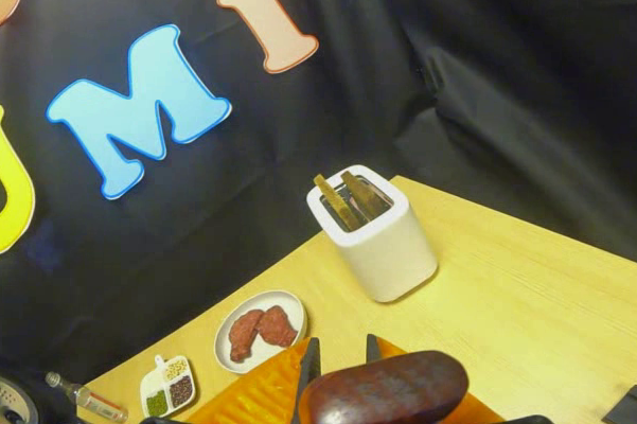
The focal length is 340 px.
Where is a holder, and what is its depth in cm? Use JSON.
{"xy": [375, 242], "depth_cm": 46.0}
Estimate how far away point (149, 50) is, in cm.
62.3
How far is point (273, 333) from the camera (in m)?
0.554
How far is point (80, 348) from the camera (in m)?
0.609
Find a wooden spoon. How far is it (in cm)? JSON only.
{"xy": [384, 406], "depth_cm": 6.4}
